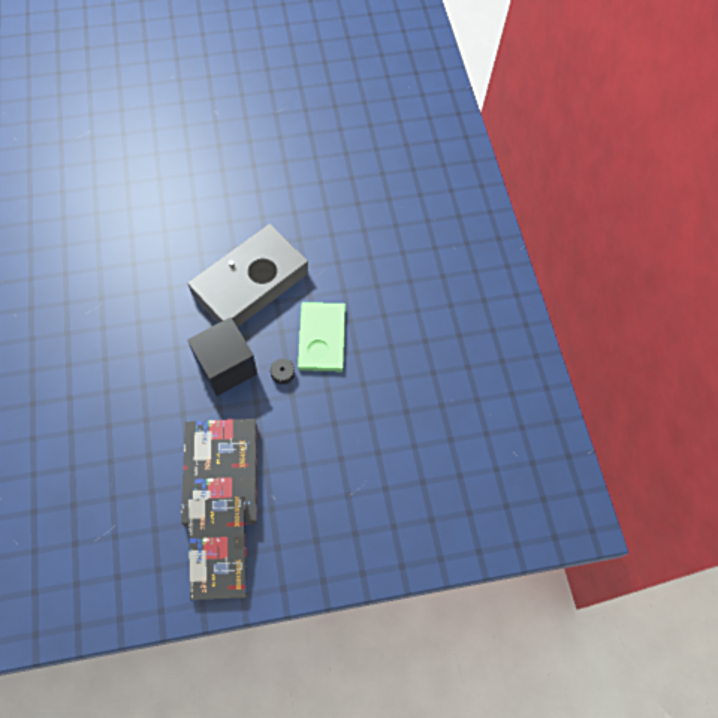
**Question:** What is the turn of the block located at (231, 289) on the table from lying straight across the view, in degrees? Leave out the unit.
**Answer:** 43

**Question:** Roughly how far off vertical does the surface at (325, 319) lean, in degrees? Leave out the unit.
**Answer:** 90

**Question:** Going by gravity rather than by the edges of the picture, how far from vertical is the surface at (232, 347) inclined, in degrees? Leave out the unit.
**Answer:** 90

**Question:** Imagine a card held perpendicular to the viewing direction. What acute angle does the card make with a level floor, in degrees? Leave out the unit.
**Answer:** 24

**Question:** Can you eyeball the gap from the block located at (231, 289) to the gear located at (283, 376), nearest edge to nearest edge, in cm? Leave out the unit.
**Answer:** 7

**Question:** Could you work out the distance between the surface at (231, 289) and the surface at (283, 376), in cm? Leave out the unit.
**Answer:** 12

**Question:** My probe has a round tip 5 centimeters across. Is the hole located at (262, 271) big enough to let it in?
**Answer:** No

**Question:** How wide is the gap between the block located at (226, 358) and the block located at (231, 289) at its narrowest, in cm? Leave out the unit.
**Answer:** 1

